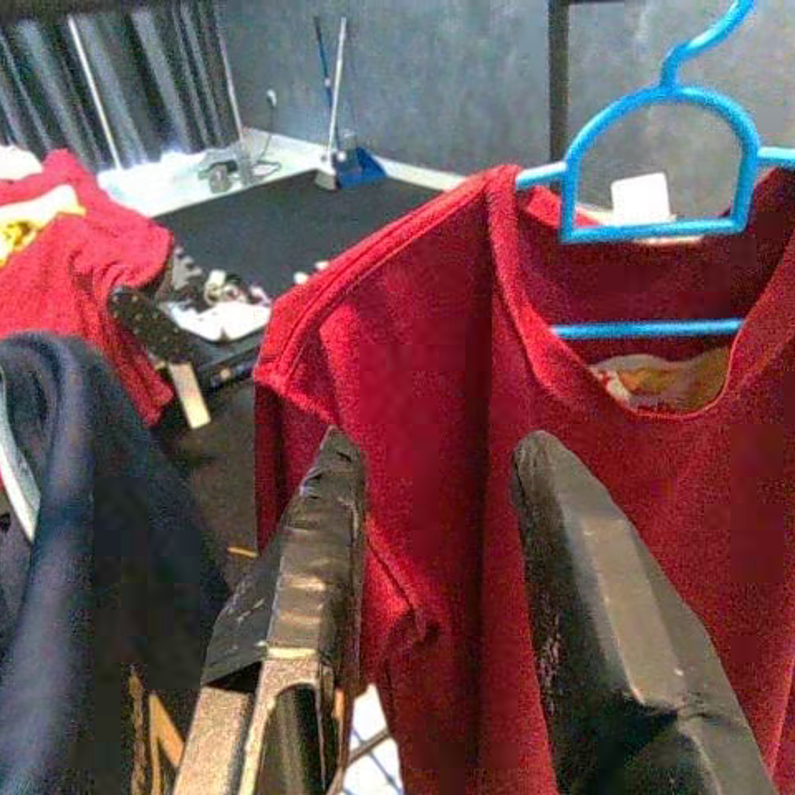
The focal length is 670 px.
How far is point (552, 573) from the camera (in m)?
0.076
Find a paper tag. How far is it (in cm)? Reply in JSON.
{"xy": [641, 197], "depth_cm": 32.7}
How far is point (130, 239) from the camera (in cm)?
125.2
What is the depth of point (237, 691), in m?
0.063
